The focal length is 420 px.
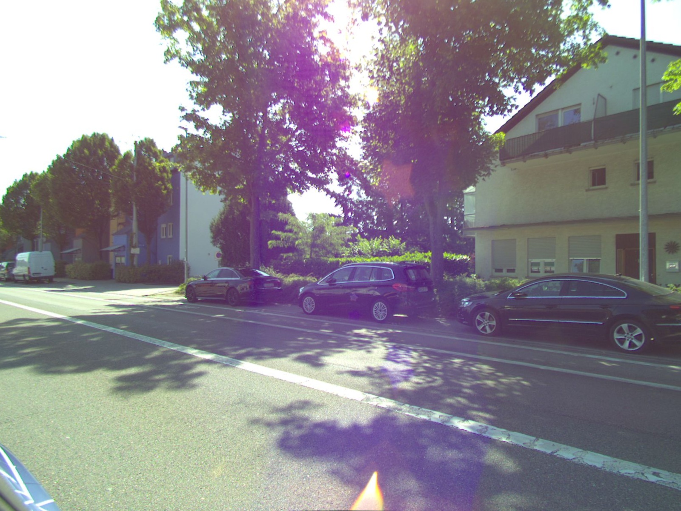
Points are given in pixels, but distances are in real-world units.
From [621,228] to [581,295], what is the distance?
1032 centimetres

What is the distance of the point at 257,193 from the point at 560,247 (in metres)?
13.9

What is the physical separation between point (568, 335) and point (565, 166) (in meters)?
12.1

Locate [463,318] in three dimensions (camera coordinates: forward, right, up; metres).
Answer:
(10.07, 2.94, -1.46)

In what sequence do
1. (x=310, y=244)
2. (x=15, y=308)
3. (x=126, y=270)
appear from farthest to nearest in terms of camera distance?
1. (x=126, y=270)
2. (x=310, y=244)
3. (x=15, y=308)

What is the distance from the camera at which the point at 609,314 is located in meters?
7.77

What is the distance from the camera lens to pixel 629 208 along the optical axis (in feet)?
52.7

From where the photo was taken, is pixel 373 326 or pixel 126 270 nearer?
pixel 373 326

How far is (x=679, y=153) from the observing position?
14873 millimetres

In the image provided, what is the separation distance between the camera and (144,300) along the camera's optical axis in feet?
64.2

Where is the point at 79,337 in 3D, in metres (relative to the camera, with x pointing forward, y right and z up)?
(8.37, -5.07, -1.56)

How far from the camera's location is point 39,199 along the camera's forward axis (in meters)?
45.9

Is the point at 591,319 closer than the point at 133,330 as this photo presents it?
Yes

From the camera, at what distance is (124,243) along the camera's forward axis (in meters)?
36.6

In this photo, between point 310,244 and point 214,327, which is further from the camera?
point 310,244

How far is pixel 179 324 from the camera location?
1043 cm

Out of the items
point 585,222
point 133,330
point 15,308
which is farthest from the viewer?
point 585,222

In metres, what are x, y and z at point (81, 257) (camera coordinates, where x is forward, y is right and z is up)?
(43.98, -26.48, -0.19)

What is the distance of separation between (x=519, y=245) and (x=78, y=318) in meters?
17.3

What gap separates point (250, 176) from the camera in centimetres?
1852

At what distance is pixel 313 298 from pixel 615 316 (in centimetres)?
798

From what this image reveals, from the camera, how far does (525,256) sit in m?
19.2

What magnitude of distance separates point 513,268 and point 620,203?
5.05m
